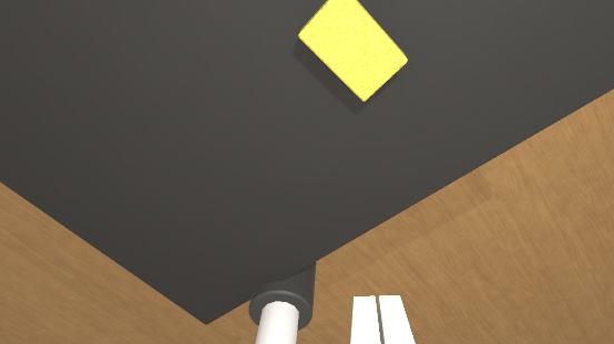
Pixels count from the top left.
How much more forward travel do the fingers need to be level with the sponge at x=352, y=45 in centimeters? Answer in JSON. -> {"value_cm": 28.5}
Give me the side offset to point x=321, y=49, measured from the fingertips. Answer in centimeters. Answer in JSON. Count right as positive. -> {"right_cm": -2.3}
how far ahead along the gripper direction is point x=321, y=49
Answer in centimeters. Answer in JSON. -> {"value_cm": 28.5}
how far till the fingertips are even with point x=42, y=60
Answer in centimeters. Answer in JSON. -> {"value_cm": 31.6}
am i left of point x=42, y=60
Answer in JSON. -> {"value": false}
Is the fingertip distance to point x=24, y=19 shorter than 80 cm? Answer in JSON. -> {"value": true}
